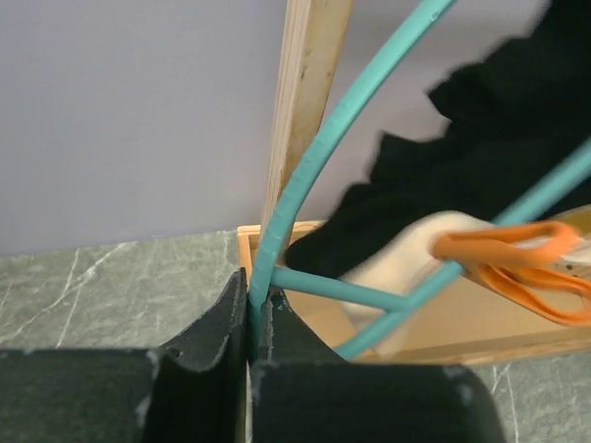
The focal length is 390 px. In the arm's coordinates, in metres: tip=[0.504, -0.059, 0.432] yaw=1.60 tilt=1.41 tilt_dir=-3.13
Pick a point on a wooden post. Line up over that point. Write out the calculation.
Wooden post: at (317, 24)
Going straight down, the gripper lands at: (260, 283)
Error right in the picture ≈ 0.017 m
Error up in the picture ≈ 0.094 m
Picture right, in the arm's axes = (cos(yaw), sin(yaw)) = (cos(1.60), sin(1.60)) = (-0.029, 1.000)
Picture up, in the arm's axes = (-sin(yaw), cos(yaw)) = (-1.000, -0.029)
Move = error right · picture right + error up · picture up = 0.017 · (-0.029, 1.000) + 0.094 · (-1.000, -0.029) = (-0.094, 0.014) m
Goal = tip + move = (0.504, -0.059) + (-0.094, 0.014) = (0.410, -0.045) m
Distance to move = √((-0.094)² + 0.014²) = 0.095 m
Lined up already (within 0.02 m)? 0.095 ≥ 0.02, so no
